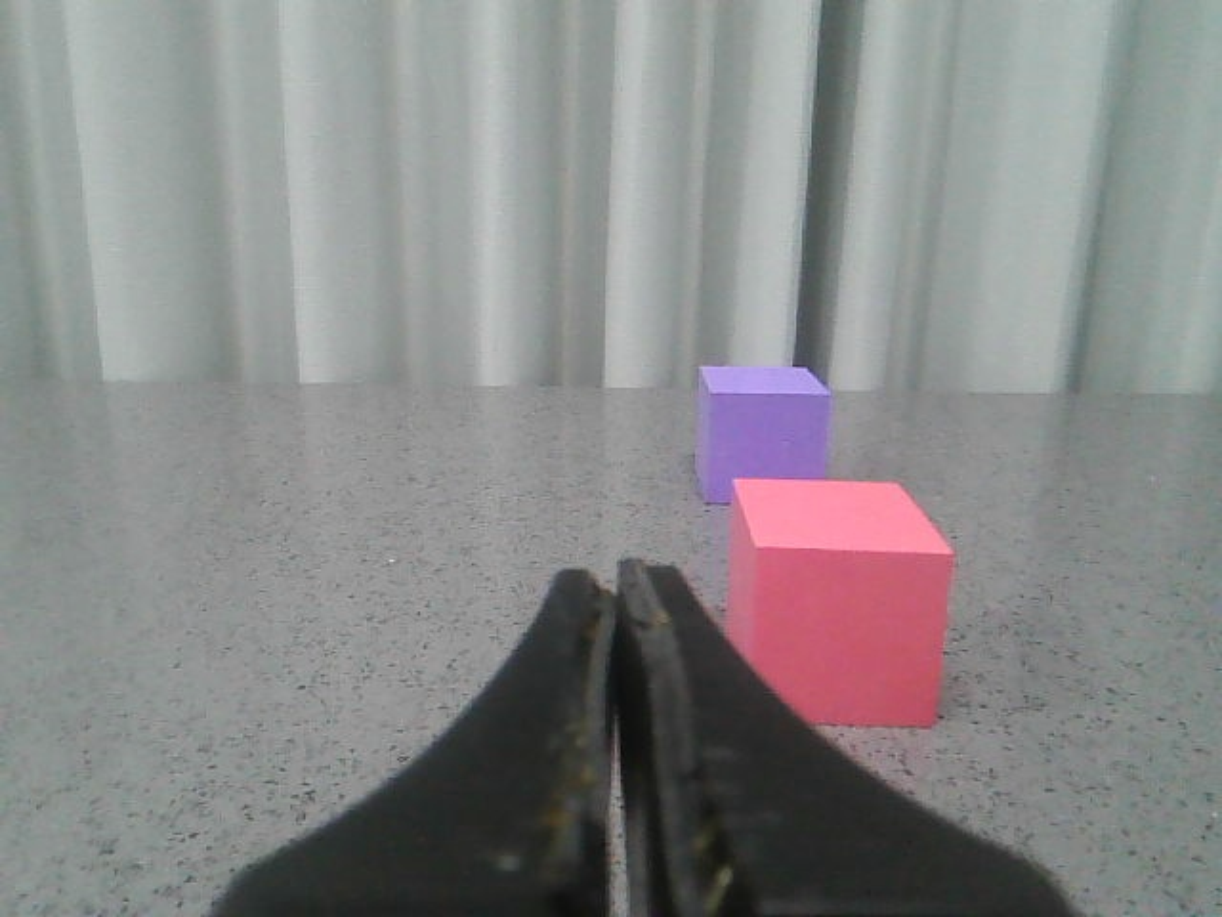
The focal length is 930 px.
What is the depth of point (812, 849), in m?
0.061
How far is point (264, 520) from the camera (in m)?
0.447
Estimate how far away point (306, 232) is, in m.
0.673
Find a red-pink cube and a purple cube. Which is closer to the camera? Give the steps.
Red-pink cube: pixel (839, 598), depth ~ 28.5 cm
Purple cube: pixel (762, 432), depth ~ 47.1 cm
Depths: 28.5 < 47.1
Closer to the camera: red-pink cube
